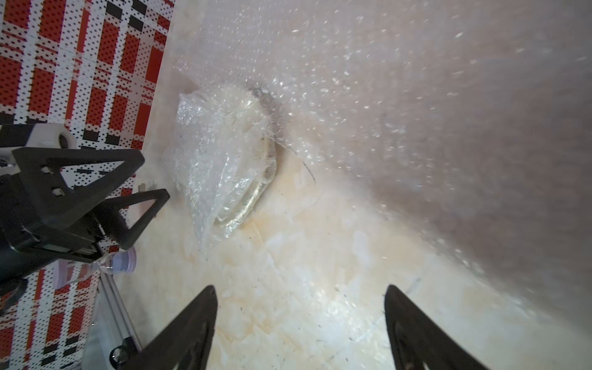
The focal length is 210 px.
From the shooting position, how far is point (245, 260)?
22.4 cm

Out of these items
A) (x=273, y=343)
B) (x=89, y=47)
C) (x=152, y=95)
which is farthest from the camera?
(x=152, y=95)

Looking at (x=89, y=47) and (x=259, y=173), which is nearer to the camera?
(x=259, y=173)

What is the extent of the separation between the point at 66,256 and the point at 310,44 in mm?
304

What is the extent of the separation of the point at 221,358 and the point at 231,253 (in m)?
0.11

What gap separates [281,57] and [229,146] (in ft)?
0.34

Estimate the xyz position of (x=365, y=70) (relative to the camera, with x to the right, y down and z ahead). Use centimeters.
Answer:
(5.6, -8.5, 16.8)

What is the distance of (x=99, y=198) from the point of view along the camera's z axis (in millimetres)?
184

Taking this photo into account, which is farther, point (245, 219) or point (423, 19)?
point (245, 219)

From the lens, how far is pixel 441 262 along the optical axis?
0.428 ft

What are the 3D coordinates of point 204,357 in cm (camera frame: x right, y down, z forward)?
(-3.7, 6.6, 8.3)

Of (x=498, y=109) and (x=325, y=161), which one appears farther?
(x=325, y=161)

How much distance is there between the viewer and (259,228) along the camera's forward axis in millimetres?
216

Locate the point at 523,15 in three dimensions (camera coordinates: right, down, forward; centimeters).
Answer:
(13.1, -9.0, 11.9)

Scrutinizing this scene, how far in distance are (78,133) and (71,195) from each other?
1.127 feet

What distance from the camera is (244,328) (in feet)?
0.71

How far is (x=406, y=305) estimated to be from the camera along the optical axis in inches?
3.17

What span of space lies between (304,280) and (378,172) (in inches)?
4.18

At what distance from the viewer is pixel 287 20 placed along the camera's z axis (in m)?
0.22

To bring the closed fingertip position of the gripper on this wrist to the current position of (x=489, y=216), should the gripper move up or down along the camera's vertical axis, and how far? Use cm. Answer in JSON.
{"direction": "up", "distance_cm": 3.2}

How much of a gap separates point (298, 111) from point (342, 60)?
0.185 ft

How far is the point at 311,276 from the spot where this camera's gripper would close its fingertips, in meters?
0.09

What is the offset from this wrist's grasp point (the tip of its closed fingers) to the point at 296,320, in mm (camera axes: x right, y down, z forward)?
(-1, 64, 88)

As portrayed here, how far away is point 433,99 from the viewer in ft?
0.46

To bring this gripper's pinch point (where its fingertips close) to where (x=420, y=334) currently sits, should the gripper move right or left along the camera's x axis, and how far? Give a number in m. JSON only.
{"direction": "right", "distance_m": 0.041}

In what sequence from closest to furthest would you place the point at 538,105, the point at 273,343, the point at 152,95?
the point at 538,105
the point at 273,343
the point at 152,95

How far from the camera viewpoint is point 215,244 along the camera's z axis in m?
0.25
